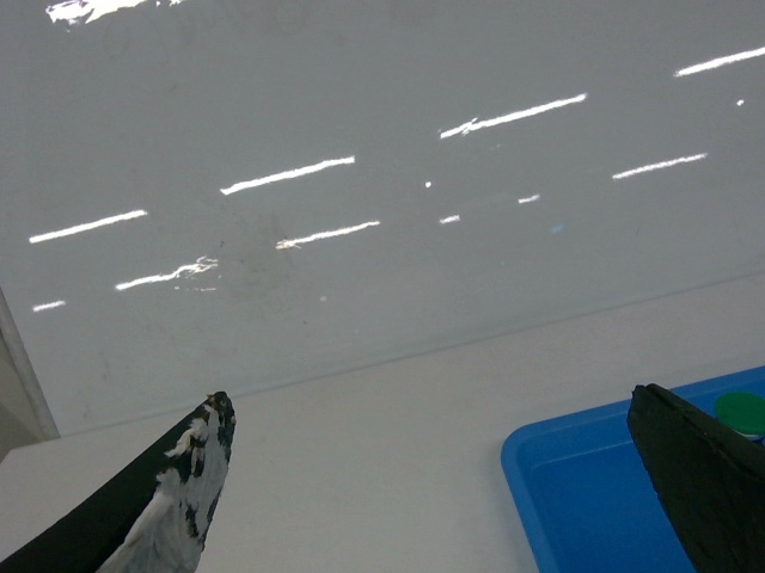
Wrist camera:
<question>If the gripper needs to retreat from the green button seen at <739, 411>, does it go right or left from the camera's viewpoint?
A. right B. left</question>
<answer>B</answer>
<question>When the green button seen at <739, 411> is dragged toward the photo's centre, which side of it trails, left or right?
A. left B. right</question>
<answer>B</answer>
